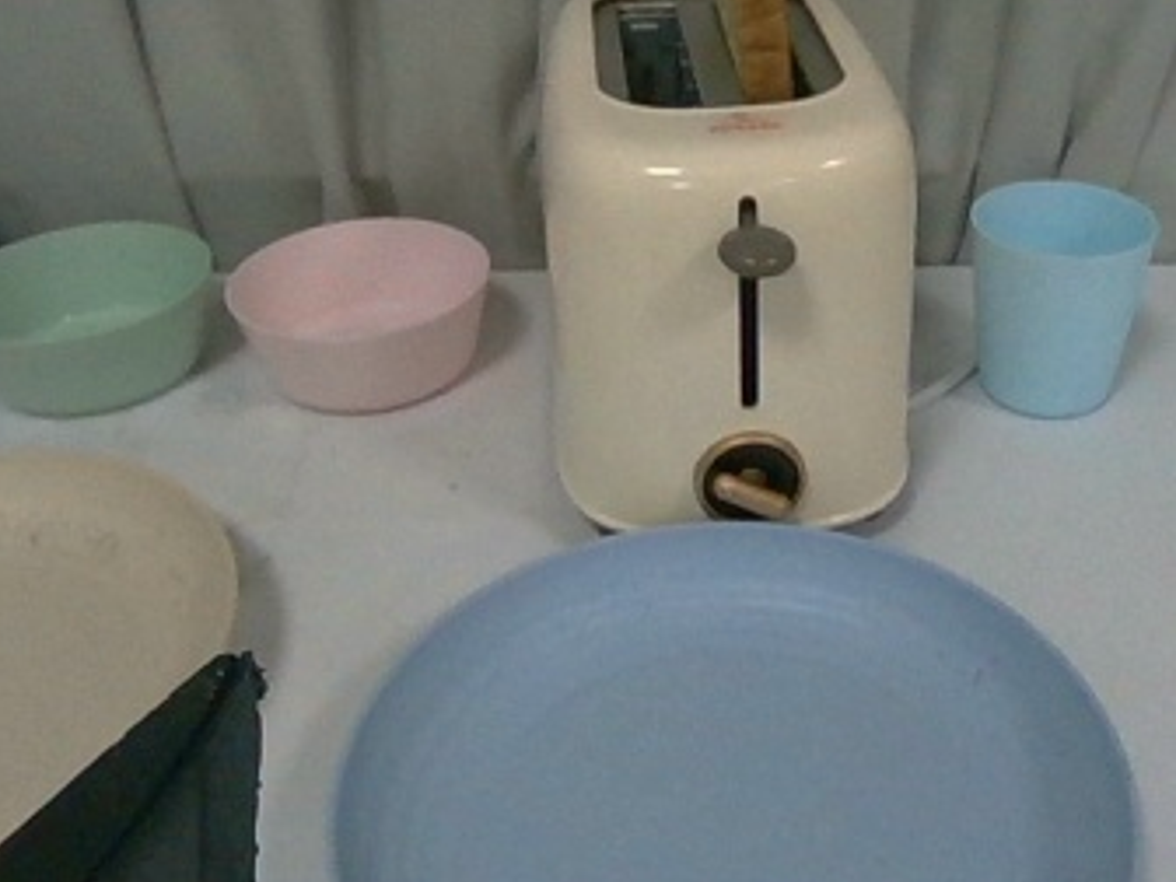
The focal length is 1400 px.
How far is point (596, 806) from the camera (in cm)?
41.5
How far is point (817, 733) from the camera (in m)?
0.44
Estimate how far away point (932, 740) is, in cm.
43.5
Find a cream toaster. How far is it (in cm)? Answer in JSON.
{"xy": [733, 243], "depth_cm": 44.3}
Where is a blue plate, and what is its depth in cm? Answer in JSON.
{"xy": [733, 824], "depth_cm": 40.9}
